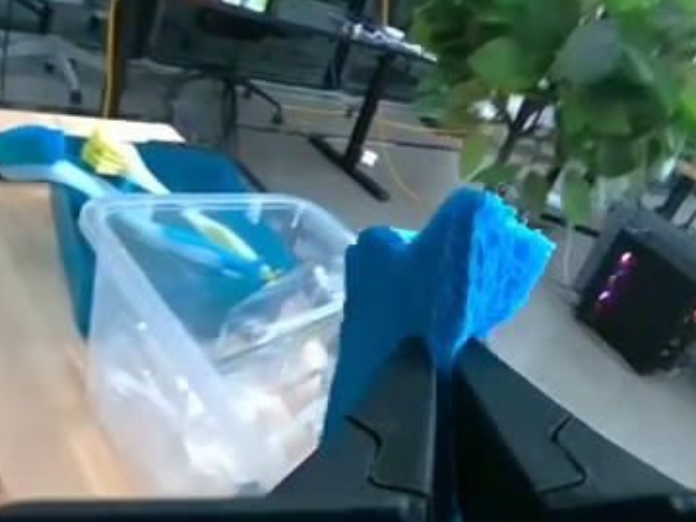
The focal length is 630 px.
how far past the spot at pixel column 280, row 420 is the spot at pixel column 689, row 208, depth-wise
Around 2.80 metres
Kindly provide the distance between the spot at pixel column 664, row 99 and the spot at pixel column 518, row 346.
Around 2.43 metres
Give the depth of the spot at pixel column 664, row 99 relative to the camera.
Around 0.28 metres
